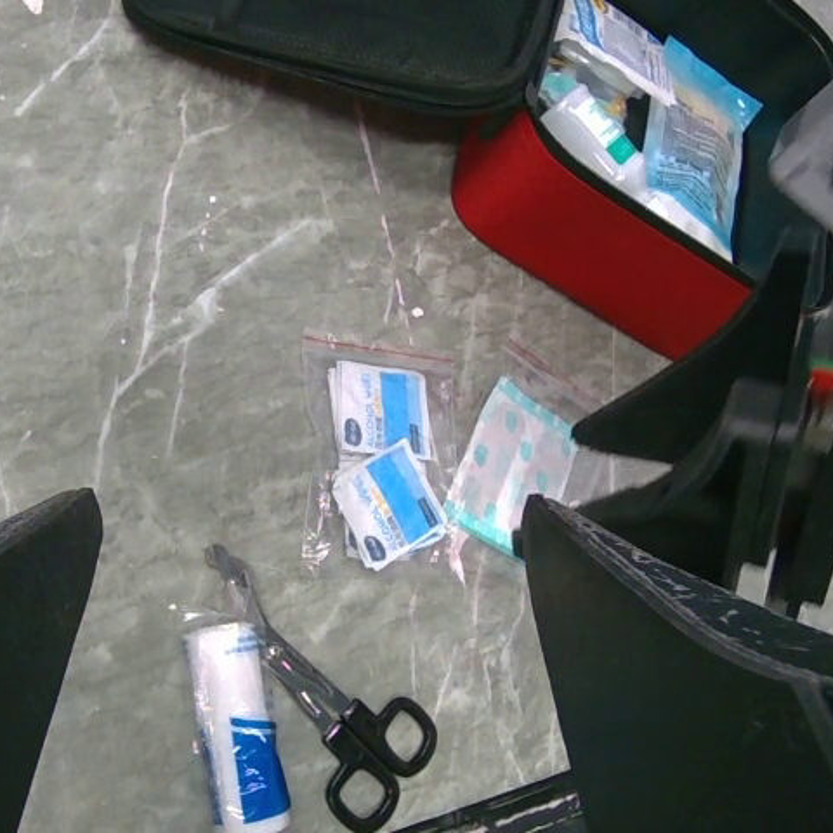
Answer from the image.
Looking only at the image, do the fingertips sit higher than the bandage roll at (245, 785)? Yes
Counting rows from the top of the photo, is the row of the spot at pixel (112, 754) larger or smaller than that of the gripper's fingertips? Larger
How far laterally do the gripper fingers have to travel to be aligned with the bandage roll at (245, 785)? Left 3.0 cm
